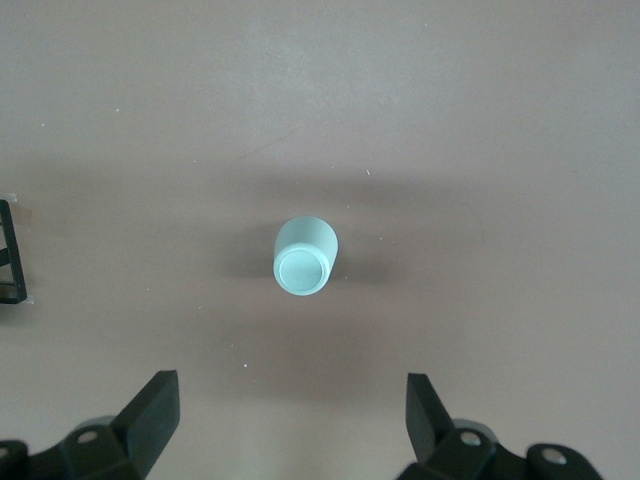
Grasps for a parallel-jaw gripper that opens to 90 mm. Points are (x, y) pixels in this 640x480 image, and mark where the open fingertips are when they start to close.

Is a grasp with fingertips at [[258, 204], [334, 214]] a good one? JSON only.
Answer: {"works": false, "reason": "misses"}

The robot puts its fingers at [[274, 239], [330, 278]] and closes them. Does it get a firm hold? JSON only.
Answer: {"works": true}

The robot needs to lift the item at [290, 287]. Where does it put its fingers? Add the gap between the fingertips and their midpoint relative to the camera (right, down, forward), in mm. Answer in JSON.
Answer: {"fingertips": [[267, 249], [340, 262]], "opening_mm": 78, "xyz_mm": [-19, 15, 411]}

